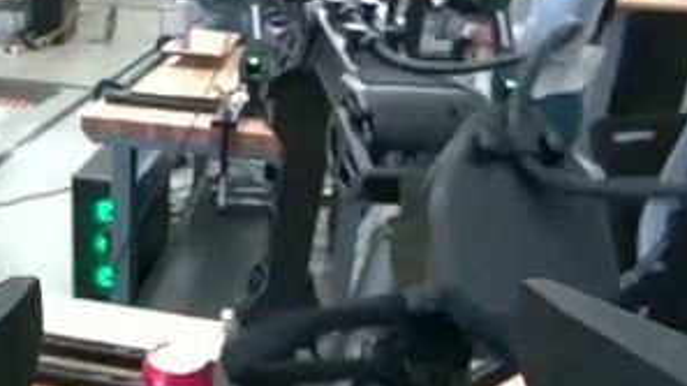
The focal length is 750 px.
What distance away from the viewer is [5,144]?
148.25 inches

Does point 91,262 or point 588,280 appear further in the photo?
point 91,262

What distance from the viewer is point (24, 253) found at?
9.064ft

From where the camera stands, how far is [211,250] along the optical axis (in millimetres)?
2603

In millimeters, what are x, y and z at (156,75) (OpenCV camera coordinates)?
(-535, -337, 2083)

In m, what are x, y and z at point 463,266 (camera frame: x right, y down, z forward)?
(0.037, 0.023, 0.246)

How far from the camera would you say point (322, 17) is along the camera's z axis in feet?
1.648

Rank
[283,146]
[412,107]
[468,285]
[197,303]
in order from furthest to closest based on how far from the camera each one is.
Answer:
[197,303] > [283,146] > [412,107] > [468,285]

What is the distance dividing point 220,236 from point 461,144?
2.499 m

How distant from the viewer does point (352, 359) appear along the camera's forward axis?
11.42 inches

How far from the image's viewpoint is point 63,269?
2690mm

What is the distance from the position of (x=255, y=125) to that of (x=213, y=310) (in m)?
0.749

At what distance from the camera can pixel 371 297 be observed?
29.4 cm

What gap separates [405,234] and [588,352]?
18.3 cm

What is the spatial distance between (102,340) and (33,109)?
3.893 m

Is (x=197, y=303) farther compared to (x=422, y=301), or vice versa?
(x=197, y=303)

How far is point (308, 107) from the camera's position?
0.586 meters

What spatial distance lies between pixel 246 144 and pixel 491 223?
4.909 feet

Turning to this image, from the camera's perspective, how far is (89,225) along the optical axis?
230.0 cm

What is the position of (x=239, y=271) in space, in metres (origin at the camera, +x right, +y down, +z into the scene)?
(-0.352, 0.262, 2.488)

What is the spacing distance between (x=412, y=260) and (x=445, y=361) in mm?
54

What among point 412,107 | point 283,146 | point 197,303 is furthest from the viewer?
point 197,303

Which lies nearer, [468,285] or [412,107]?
[468,285]
